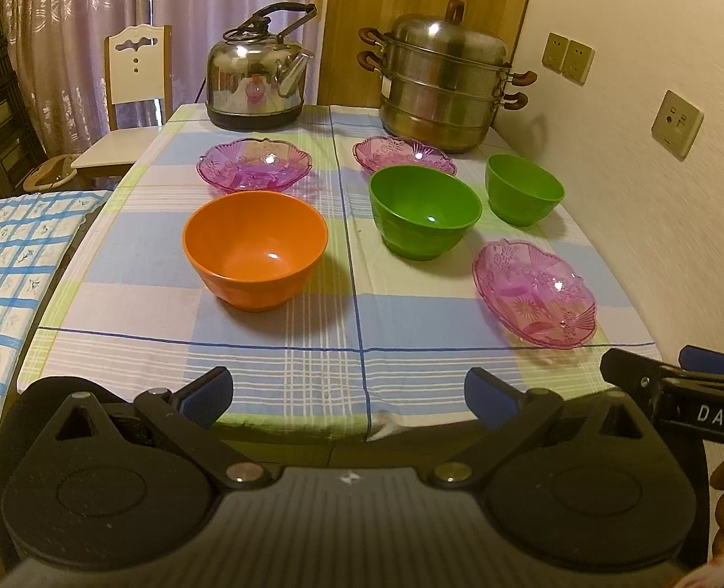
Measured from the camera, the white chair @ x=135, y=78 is 120.4 cm away.
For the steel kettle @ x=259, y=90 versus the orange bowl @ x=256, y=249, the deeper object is the steel kettle.
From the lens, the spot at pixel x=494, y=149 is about 78.6 cm away.
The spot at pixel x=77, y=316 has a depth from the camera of 31.5 cm.
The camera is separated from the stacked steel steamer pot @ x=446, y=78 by 56.8 cm.
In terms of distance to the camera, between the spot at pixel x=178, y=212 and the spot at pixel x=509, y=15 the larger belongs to the spot at pixel x=509, y=15.
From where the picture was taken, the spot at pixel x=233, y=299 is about 32.9 cm away.
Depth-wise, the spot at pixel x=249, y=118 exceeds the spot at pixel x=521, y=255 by 18.0 cm.
